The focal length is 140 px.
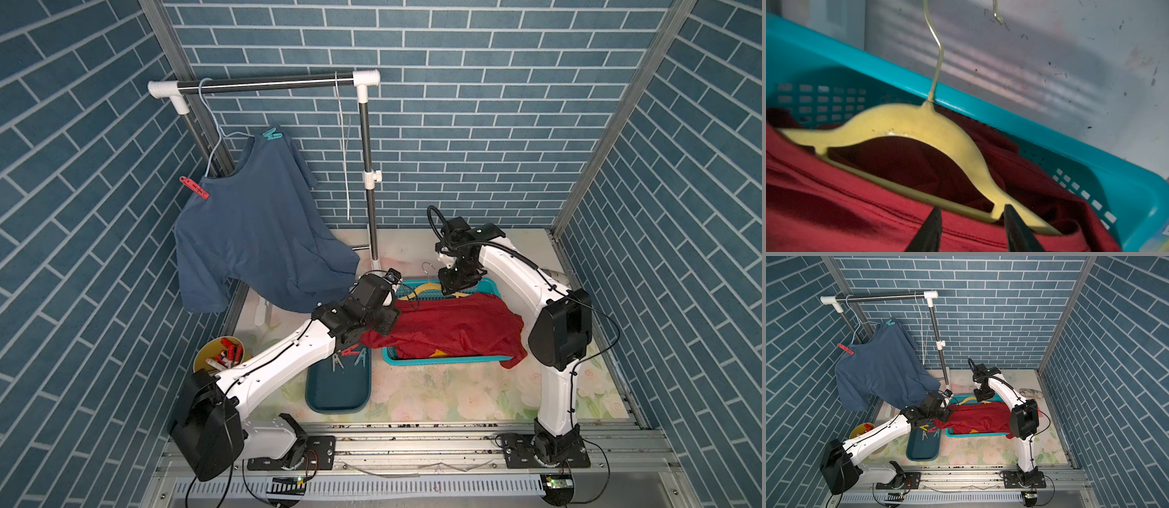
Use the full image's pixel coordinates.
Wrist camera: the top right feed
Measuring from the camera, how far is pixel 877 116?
0.097m

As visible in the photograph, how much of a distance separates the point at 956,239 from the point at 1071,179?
0.521 feet

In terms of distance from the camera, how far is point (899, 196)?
0.108 m

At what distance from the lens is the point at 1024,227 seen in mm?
73

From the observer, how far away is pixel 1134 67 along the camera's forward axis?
172 mm

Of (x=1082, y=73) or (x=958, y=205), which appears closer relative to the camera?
(x=958, y=205)

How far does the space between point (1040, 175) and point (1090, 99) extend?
12.7 centimetres

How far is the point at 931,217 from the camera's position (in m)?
0.082

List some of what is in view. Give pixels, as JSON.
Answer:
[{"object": "yellow hanger", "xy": [918, 124]}]

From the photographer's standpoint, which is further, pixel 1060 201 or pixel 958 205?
pixel 1060 201

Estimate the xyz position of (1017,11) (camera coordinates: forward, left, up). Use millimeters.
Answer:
(164, -56, 129)

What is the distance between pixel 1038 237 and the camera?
0.362 ft

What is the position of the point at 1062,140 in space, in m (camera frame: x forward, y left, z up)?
(0.101, -0.066, -0.007)

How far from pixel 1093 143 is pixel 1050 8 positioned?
0.566 ft

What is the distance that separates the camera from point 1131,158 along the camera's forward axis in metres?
0.202

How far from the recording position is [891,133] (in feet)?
0.325

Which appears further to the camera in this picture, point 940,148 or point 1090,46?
point 1090,46
